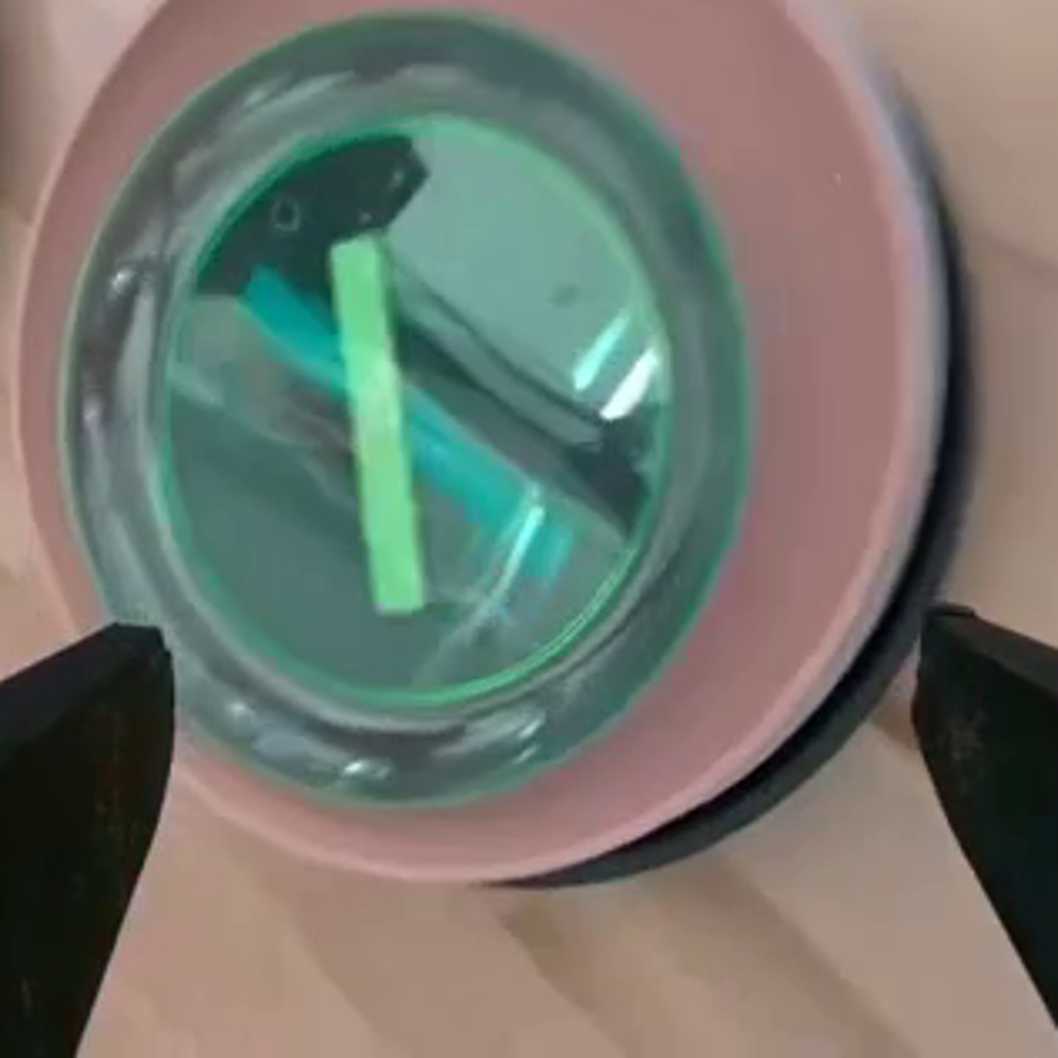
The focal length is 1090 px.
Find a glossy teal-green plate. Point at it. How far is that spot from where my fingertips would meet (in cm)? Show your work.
Where the fingertips would meet: at (563, 650), depth ~ 10.9 cm
Glossy teal-green plate: at (396, 386), depth ~ 22.3 cm
Forward = object depth - fingertip depth = 22.3 - 10.9 = 11.4 cm
Right of the fingertips ~ -2.3 cm
Down from the fingertips ~ -3.4 cm
Straight-line distance = sqrt(forward**2 + right**2 + down**2) = sqrt(11.4**2 + (-2.3)**2 + (-3.4)**2) = 12.1 cm
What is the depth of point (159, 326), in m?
0.25
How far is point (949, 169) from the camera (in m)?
0.22
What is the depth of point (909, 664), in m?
0.21
